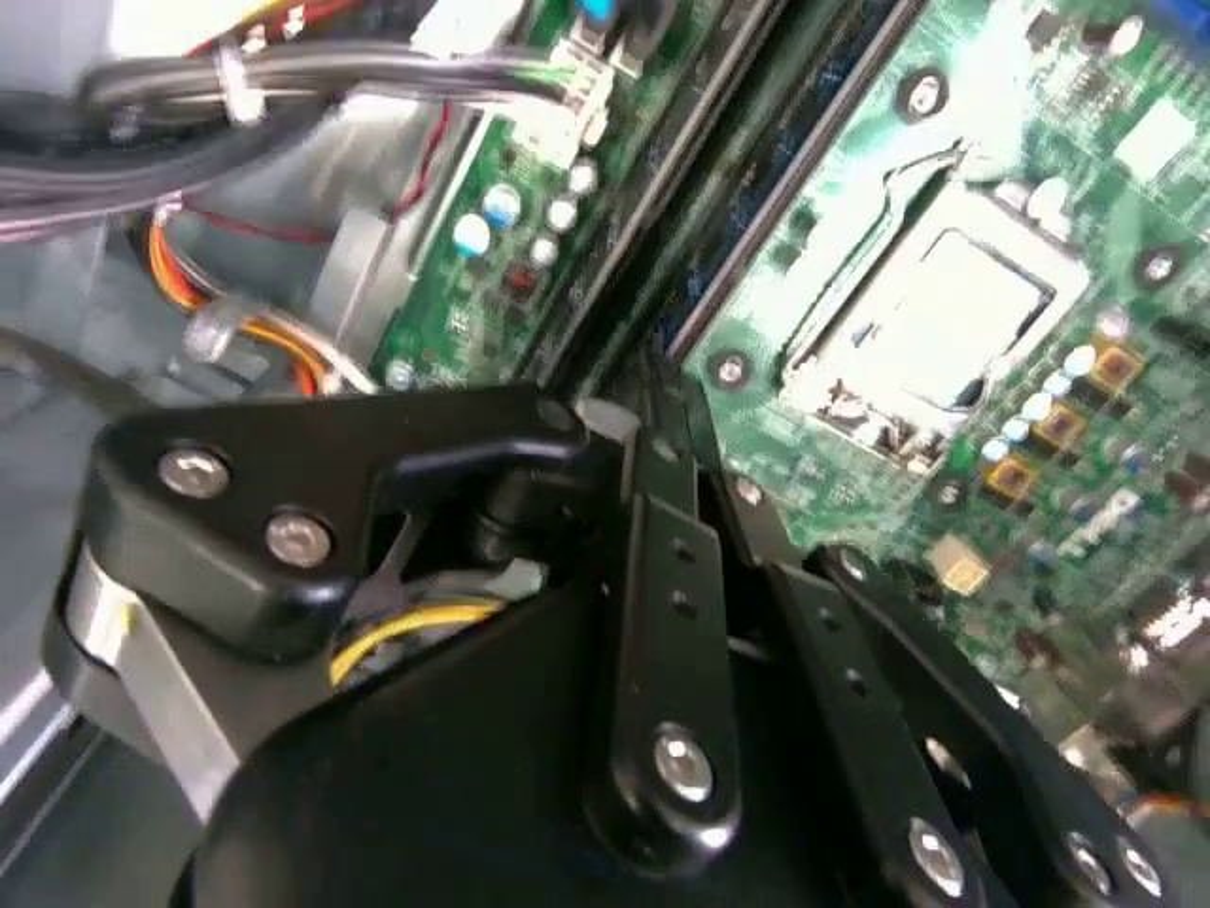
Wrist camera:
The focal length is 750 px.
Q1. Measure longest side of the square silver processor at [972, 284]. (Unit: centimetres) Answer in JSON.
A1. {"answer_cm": 6.6}

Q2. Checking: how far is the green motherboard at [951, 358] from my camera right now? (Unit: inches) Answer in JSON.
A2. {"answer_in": 7.4}

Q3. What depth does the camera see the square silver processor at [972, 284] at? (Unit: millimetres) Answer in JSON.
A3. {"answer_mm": 179}

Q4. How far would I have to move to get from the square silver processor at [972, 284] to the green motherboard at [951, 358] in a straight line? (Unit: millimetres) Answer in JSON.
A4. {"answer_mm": 19}

